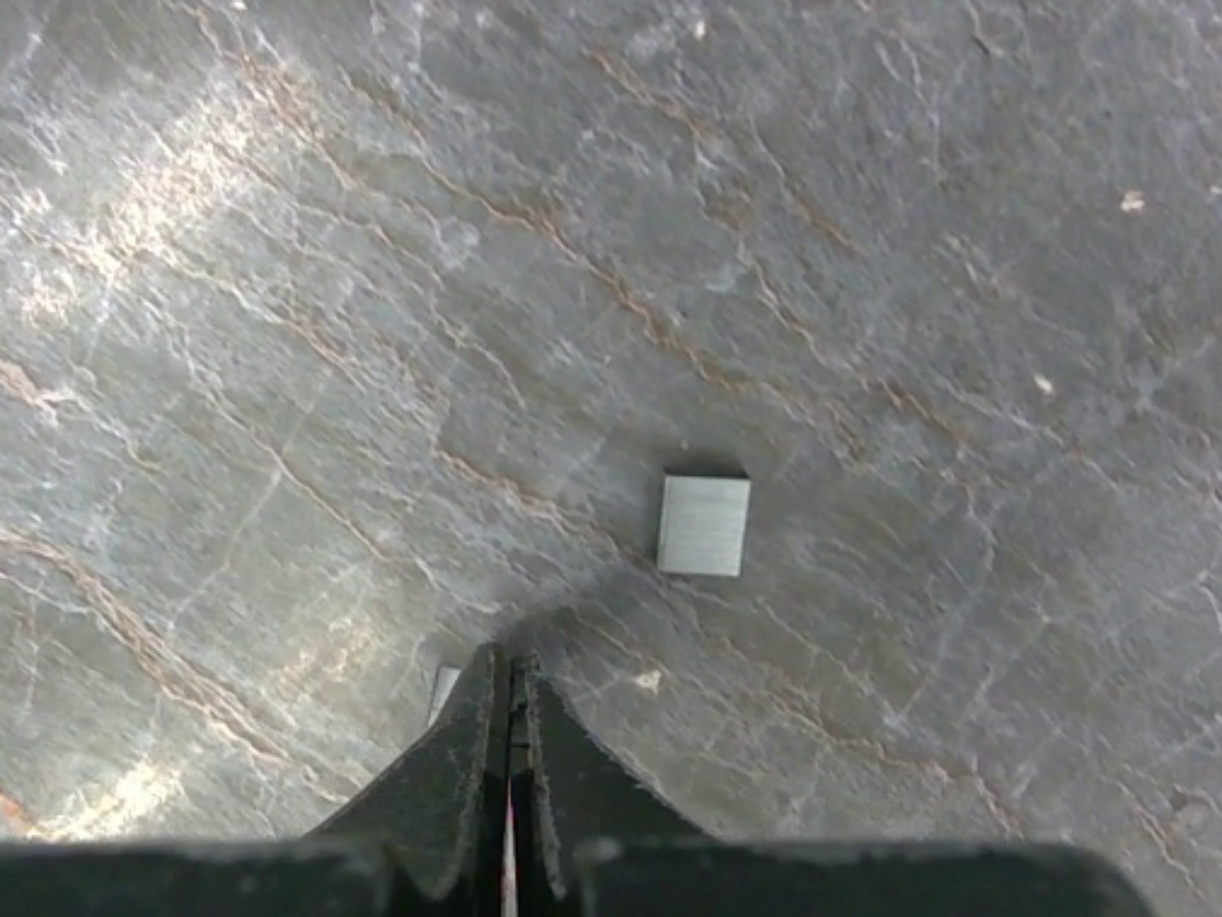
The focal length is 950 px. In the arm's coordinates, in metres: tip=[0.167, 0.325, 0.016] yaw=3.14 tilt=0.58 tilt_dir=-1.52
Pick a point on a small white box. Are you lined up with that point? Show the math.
Small white box: at (705, 511)
Where the gripper would land: (508, 655)
Error right in the image ~ 0.030 m
Error up in the image ~ 0.026 m
Image right, in the arm's axes = (cos(yaw), sin(yaw)) = (cos(3.14), sin(3.14)) = (-1.000, 0.002)
Image up, in the arm's axes = (-sin(yaw), cos(yaw)) = (-0.002, -1.000)
Move = error right * image right + error up * image up = 0.030 * (-1.000, 0.002) + 0.026 * (-0.002, -1.000) = (-0.030, -0.026) m
Target = tip + move = (0.167, 0.325) + (-0.030, -0.026) = (0.137, 0.299) m
Length of the move = sqrt((-0.030)**2 + (-0.026)**2) = 0.040 m
Lined up (within 0.02 m)? 0.040 >= 0.02, so no
